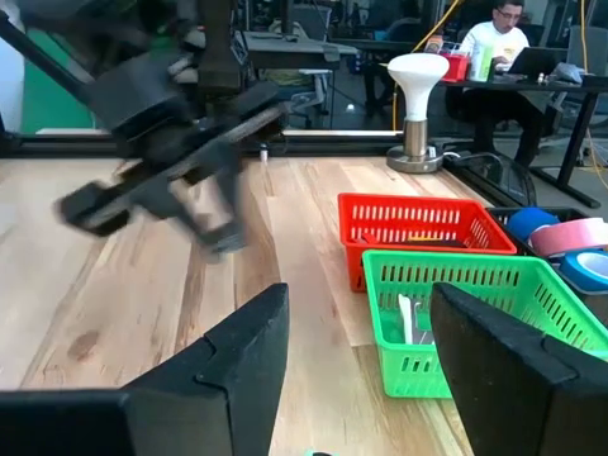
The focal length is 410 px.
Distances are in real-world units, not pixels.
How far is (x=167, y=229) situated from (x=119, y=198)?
176mm

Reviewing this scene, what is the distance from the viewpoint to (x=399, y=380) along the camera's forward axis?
26.0 centimetres

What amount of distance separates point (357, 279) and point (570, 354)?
0.313 m

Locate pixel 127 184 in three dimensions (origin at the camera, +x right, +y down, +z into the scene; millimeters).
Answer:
(-130, -32, 310)

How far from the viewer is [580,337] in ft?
0.878

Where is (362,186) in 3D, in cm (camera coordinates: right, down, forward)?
(9.1, -6.3, 62.6)

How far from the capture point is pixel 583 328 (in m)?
0.266

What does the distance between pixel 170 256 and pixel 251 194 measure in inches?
7.15

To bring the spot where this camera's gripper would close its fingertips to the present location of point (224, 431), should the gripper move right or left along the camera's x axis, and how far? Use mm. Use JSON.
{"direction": "left", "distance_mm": 28}

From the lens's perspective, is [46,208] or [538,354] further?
[46,208]

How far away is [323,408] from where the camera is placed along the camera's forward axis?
26.9 cm

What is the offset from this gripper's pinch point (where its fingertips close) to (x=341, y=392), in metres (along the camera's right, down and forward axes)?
(0.010, 0.094, 0.173)

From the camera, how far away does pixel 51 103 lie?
2.718m

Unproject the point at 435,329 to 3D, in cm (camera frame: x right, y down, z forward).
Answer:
(3.3, 2.6, 10.2)

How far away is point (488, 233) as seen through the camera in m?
0.393

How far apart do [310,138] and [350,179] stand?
16.0 centimetres

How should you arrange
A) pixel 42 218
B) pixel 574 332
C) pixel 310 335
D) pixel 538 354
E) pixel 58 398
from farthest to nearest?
pixel 42 218
pixel 310 335
pixel 574 332
pixel 538 354
pixel 58 398

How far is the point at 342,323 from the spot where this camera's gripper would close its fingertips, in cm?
24.5

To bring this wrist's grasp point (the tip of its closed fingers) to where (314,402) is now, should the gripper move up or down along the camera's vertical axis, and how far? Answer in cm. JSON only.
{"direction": "down", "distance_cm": 9.7}

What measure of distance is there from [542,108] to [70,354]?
2.794 metres

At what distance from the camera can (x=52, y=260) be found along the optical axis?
1.369 feet

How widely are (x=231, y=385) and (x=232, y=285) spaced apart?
1.091 ft

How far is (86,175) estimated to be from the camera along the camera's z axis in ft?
2.043

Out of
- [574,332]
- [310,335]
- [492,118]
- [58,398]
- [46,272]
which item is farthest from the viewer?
[492,118]

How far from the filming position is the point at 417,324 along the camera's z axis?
313mm

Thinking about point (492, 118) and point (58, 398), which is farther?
point (492, 118)

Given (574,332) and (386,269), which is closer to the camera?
(574,332)
